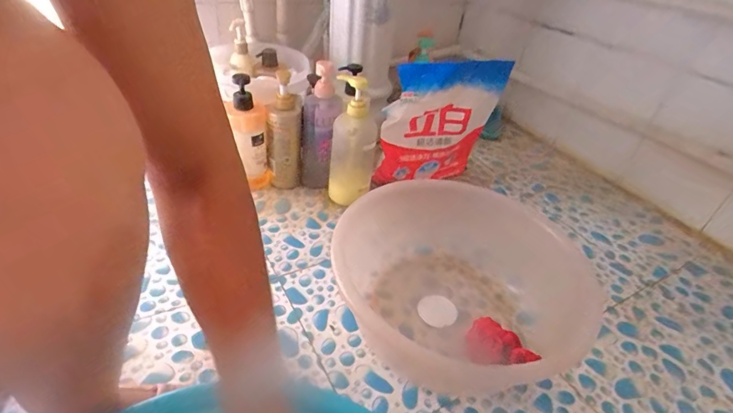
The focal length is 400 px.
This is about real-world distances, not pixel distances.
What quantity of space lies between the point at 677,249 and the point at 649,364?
340mm

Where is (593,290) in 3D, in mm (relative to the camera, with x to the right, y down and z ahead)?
(345, 128, 604)

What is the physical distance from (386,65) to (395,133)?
1.077 feet

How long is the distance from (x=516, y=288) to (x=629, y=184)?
0.52 m

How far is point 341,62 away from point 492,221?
536 mm

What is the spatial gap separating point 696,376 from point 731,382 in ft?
0.18

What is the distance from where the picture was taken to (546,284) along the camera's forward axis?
0.65 metres

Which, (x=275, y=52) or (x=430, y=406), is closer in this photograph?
(x=430, y=406)

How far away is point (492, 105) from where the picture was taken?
32.33 inches

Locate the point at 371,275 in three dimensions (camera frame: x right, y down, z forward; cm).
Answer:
(0.9, 11.9, 68.9)

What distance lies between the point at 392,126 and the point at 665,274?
0.60m

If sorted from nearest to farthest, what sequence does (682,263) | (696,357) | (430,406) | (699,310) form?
(430,406)
(696,357)
(699,310)
(682,263)

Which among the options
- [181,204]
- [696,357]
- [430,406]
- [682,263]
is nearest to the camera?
[181,204]

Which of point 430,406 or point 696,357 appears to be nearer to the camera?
point 430,406

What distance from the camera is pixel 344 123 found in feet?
2.46

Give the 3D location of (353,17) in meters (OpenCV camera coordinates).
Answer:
(-0.029, -0.415, 0.872)

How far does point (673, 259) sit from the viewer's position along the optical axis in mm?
793

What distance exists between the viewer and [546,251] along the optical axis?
64.0 centimetres

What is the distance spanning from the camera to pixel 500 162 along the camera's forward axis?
1033 millimetres

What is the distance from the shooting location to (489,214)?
2.245ft

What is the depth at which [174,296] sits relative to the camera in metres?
0.61

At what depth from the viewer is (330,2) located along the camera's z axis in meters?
0.91

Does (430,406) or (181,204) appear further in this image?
(430,406)
